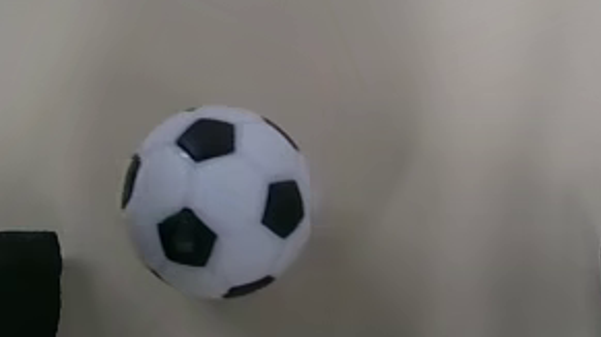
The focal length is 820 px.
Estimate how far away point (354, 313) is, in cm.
10.4
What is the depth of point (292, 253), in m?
0.087
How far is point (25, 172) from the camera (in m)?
0.104
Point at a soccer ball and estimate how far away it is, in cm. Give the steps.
Position in the image: (215, 193)
Edge pixels: (216, 108), (216, 298)
Size in the image = 298 − 108 = 190 px
Physical size ≈ 2.0 cm
Distance = focal length × physical size ÷ size in the image = 820 × 2.0 ÷ 190 = 8.6 cm
